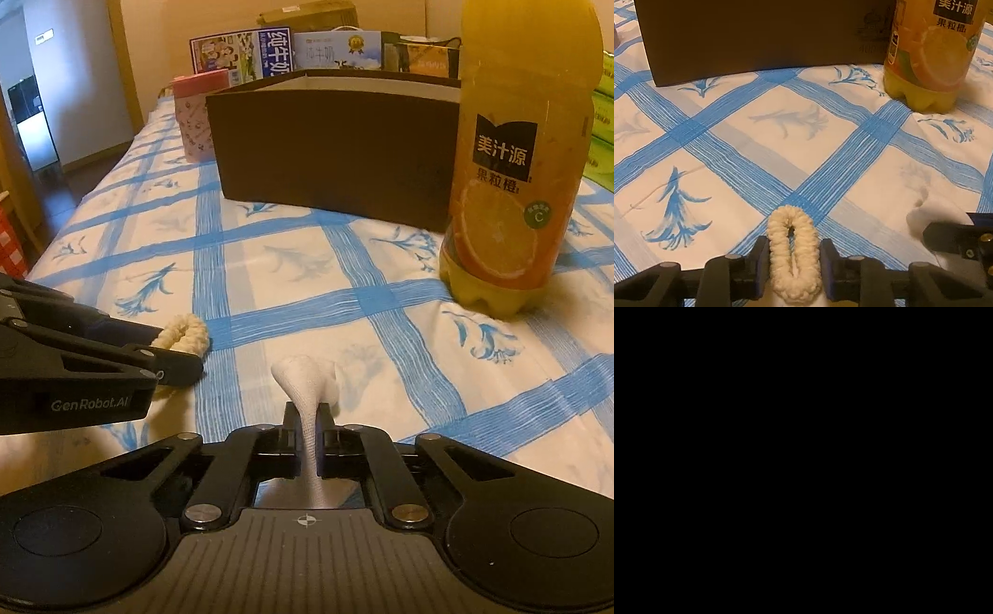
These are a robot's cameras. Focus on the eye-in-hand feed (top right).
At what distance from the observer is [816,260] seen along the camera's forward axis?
14.2 centimetres

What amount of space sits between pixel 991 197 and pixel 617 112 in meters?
0.339

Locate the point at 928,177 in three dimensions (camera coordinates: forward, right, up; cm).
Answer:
(21.0, 9.5, -1.7)

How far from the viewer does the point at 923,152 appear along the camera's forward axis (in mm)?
228

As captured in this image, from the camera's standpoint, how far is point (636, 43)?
0.348 meters

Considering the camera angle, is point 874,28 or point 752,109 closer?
point 752,109

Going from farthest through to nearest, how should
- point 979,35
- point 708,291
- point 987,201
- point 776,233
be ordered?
point 979,35, point 987,201, point 776,233, point 708,291

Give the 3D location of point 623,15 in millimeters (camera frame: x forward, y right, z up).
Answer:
(444, -338, 269)

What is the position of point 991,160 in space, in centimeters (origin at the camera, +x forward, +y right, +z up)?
(22.8, 16.9, -0.4)

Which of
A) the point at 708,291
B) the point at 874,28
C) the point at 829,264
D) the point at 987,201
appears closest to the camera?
the point at 708,291

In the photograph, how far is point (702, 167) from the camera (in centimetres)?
20.4

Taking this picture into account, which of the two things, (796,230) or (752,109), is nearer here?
(796,230)

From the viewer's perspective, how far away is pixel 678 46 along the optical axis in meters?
0.248

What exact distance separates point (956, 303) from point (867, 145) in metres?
0.174

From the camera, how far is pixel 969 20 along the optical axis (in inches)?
7.89

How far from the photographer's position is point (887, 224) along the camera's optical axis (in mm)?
181

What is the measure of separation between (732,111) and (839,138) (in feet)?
0.309

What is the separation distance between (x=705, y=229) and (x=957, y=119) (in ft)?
0.803

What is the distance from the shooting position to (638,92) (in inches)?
10.44

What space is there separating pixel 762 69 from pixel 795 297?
22.9 cm

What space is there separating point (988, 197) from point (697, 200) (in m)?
0.216

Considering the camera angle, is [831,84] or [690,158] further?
[831,84]

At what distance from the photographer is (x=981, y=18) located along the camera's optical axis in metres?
0.202
